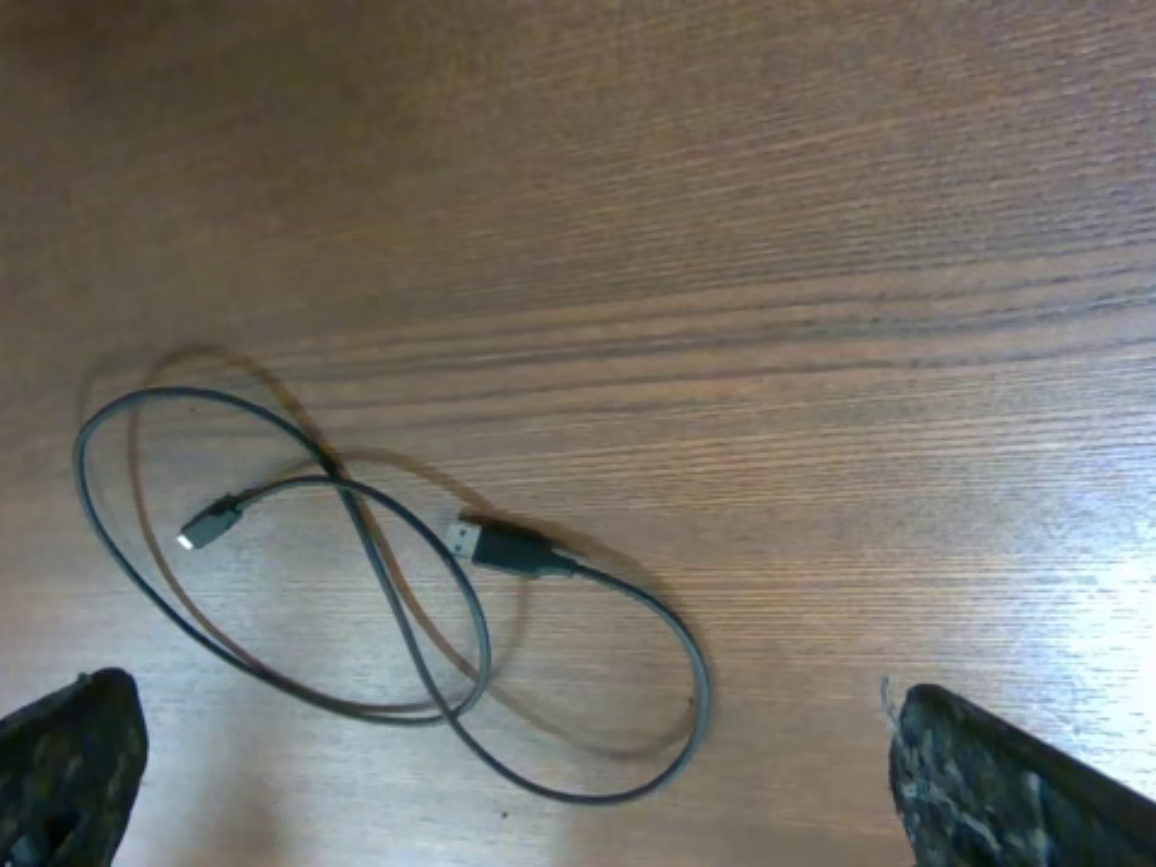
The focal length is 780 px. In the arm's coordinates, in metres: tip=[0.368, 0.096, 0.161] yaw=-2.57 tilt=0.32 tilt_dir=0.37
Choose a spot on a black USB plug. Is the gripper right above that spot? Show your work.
Black USB plug: at (497, 545)
Going straight down, the gripper lands at: (693, 358)
Error right in the picture ≈ -0.064 m
Error up in the picture ≈ -0.073 m
Picture right, in the arm's axes = (cos(yaw), sin(yaw)) = (cos(-2.57), sin(-2.57)) = (-0.841, -0.541)
Picture up, in the arm's axes = (-sin(yaw), cos(yaw)) = (0.541, -0.841)
Move = error right * picture right + error up * picture up = -0.064 * (-0.841, -0.541) + (-0.073) * (0.541, -0.841) = (0.014, 0.096) m
New position = tip + move = (0.368, 0.096) + (0.014, 0.096) = (0.382, 0.192) m
Distance to move = sqrt(0.014^2 + 0.096^2) = 0.097 m
Lined up (within 0.02 m)? 0.097 >= 0.02, so no
